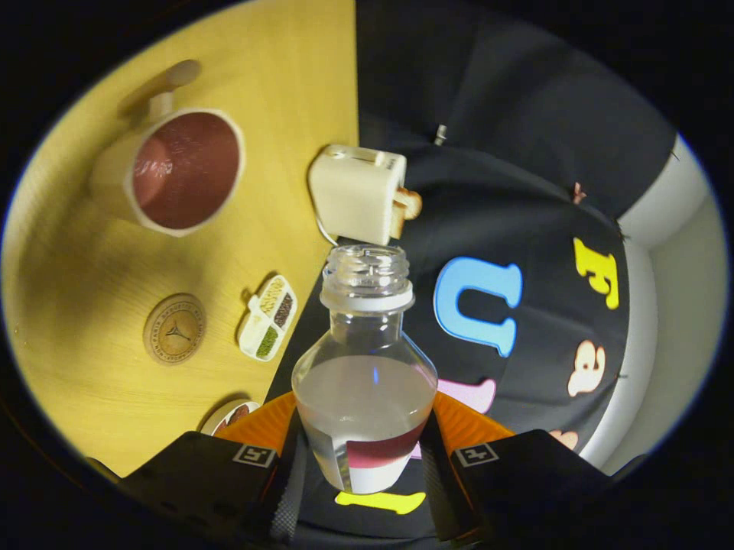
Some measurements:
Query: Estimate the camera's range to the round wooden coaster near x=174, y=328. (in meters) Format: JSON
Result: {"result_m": 0.194}
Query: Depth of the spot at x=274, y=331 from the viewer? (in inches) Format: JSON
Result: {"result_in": 15.7}
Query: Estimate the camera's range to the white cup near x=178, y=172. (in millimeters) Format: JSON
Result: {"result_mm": 130}
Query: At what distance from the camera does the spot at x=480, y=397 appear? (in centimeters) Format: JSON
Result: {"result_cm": 57.1}
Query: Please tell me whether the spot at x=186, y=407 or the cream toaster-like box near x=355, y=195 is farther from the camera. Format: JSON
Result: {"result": "cream toaster-like box near x=355, y=195"}
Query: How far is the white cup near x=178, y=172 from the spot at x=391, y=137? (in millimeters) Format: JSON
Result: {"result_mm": 1009}
